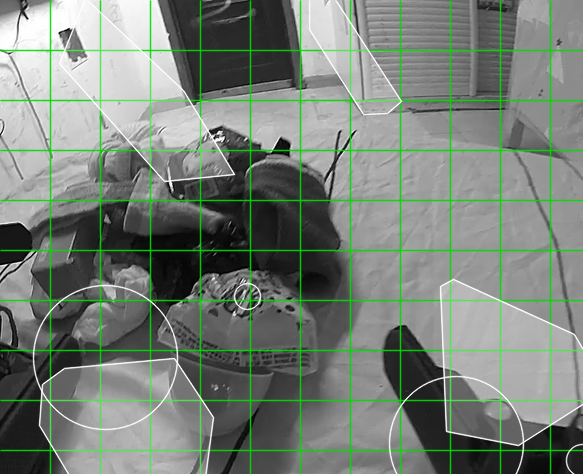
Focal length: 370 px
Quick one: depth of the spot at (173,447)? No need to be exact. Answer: Approx. 13 centimeters
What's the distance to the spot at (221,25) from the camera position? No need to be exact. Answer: Approx. 227 centimeters
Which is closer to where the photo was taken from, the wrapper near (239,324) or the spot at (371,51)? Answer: The wrapper near (239,324)
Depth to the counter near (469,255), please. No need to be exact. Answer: Approx. 21 centimeters
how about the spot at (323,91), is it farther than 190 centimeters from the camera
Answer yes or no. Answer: Yes
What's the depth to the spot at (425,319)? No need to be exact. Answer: Approx. 18 centimeters
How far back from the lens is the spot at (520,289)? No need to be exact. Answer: Approx. 18 centimeters
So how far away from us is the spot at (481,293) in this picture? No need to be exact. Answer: Approx. 18 centimeters
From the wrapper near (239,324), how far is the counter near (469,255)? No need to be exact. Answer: Approx. 15 centimeters
